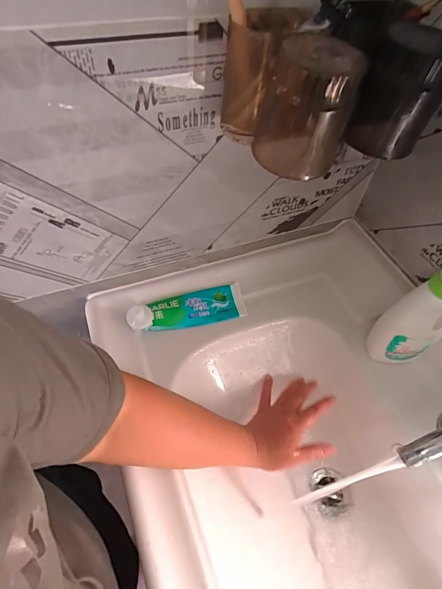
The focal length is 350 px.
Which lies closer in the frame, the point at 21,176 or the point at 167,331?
the point at 21,176

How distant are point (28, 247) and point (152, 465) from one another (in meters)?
0.288

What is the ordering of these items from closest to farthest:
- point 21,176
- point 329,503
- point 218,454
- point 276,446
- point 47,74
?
point 47,74, point 21,176, point 218,454, point 276,446, point 329,503

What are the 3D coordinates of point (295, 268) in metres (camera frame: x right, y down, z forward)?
(0.127, -0.044, 0.593)

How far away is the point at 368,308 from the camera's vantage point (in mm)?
563

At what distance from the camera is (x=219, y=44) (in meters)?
0.320

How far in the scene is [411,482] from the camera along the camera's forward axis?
46.4 centimetres

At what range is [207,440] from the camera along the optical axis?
15.46 inches

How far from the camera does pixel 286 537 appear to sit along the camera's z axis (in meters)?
0.463

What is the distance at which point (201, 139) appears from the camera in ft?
1.268

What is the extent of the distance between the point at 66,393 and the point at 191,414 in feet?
0.559

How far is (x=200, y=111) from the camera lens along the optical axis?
36.3cm

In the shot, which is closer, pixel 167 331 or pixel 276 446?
pixel 276 446

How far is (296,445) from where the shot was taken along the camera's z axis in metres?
0.457

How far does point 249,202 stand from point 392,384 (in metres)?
0.341

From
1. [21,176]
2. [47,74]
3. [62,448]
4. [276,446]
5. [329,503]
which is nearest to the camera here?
[62,448]

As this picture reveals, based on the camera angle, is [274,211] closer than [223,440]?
No

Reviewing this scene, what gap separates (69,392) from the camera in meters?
0.247

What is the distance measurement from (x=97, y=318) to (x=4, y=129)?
0.272 metres

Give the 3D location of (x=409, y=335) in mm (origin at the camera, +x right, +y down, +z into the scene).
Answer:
(242, 53, 447)

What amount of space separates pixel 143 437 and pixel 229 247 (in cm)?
31.3

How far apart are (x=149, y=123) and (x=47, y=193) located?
0.132 meters

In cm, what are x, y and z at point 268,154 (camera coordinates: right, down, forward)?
(4.6, -13.6, 33.8)
